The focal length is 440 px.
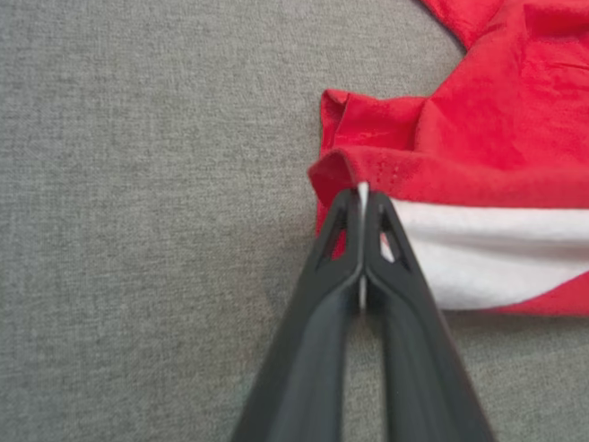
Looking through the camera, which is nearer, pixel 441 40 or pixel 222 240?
pixel 222 240

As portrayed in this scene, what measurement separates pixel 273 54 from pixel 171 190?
7.5cm

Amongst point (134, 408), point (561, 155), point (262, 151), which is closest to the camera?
point (134, 408)

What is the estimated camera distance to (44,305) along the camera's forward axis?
12.5 centimetres

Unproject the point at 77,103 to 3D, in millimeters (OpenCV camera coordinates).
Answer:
(-70, -38, 147)

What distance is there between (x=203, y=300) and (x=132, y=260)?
0.02m

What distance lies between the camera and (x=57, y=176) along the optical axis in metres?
0.14

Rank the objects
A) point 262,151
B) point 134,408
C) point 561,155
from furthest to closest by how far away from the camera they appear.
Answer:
point 561,155
point 262,151
point 134,408

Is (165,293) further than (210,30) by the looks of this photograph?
No

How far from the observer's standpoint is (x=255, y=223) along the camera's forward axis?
0.484 feet

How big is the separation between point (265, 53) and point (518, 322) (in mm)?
148

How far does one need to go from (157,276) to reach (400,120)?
4.20 inches

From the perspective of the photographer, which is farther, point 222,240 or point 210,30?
point 210,30

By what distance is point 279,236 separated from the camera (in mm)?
148

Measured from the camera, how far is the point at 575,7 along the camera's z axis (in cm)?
21.7

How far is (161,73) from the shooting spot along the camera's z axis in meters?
0.16

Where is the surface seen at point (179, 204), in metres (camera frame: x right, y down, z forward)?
(-0.036, -0.005, 0.143)

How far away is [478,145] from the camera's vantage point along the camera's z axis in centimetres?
17.7

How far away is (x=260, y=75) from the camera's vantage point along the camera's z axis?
0.562 ft

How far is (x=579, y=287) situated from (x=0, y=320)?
189mm

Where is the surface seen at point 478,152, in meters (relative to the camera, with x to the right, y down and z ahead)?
(0.078, -0.029, 0.176)

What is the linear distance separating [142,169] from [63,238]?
1.18 inches

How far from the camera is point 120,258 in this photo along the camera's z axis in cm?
13.3
